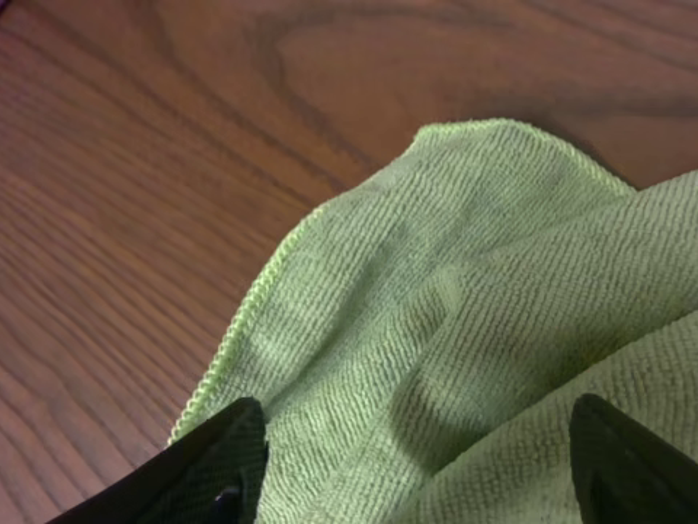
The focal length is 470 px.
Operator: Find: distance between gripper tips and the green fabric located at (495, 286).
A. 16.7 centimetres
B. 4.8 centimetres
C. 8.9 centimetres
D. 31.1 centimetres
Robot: B
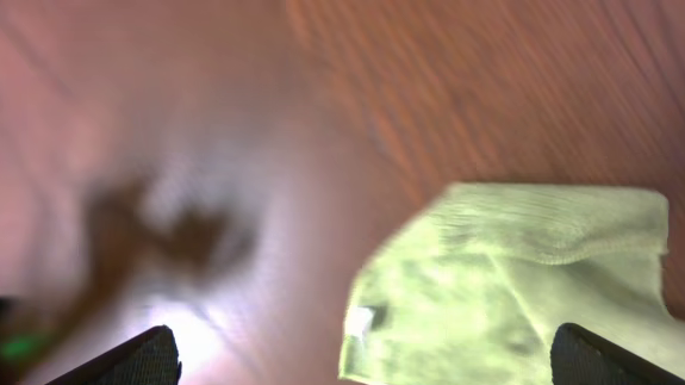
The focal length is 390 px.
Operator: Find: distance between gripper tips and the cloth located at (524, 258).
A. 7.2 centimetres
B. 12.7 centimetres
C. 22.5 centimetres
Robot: C
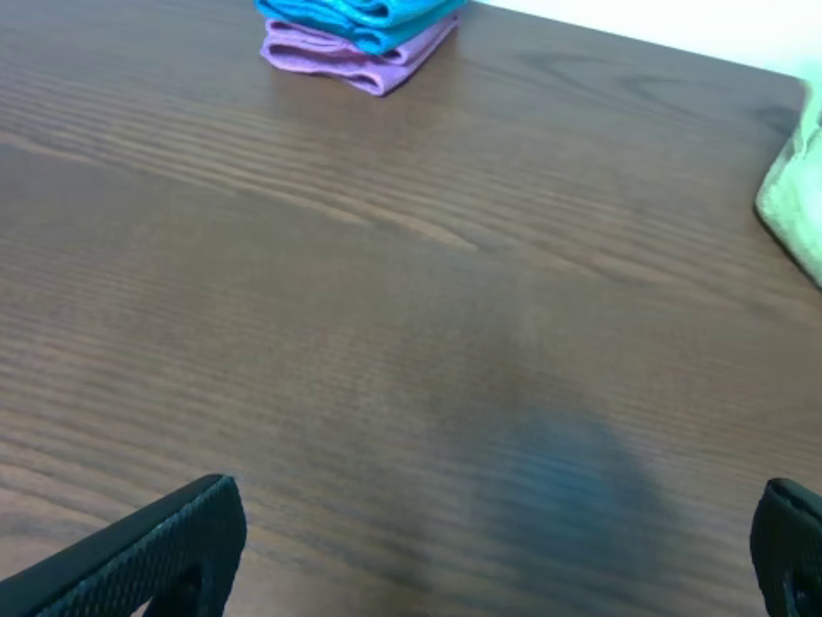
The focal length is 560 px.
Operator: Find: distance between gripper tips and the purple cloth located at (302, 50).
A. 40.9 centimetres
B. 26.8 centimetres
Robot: A
